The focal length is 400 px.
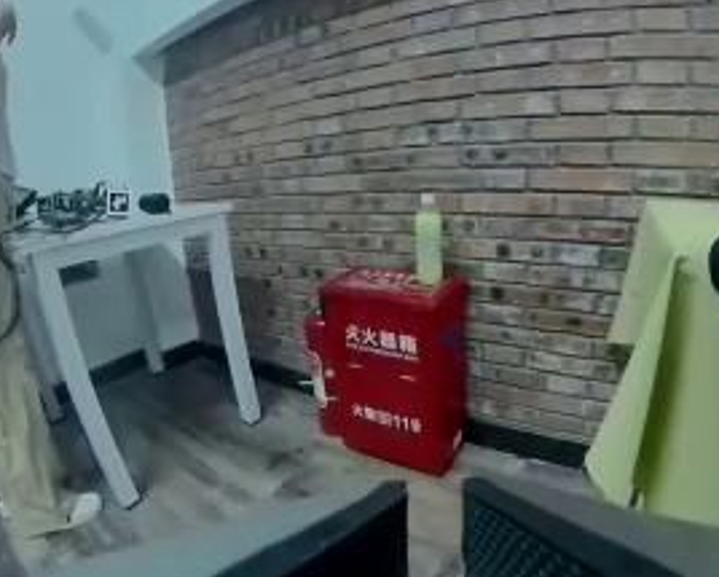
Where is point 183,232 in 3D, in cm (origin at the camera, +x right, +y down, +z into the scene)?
(-49.8, -15.7, 111.9)

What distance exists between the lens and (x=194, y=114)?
5.161 ft

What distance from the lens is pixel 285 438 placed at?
4.306 ft

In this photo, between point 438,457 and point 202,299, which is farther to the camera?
point 202,299

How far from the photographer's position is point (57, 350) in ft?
2.931

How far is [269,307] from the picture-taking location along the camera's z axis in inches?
62.33

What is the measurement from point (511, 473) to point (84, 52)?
2226 mm

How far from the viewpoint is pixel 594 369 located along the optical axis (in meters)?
0.906

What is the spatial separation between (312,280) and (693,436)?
48.27 inches

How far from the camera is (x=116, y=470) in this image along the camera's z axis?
1.017m

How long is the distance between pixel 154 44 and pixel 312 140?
2.900 feet

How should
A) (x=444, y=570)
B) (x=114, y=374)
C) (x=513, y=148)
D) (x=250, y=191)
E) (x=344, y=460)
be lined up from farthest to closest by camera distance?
(x=114, y=374), (x=250, y=191), (x=344, y=460), (x=513, y=148), (x=444, y=570)

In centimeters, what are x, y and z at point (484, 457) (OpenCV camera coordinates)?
(36.1, 50.8, 111.1)

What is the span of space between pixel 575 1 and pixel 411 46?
0.427 m

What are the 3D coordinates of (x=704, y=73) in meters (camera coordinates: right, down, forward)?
(0.692, -0.453, 0.591)

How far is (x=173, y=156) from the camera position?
5.693ft

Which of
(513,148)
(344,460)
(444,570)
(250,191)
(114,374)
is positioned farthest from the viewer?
(114,374)

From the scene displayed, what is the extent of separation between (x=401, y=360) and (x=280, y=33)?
1103mm

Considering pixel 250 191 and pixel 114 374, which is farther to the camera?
pixel 114 374

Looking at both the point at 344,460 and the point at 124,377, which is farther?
the point at 124,377

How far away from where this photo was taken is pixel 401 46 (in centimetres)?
98.6

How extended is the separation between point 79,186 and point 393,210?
1.336 m

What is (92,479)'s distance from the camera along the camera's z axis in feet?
3.769
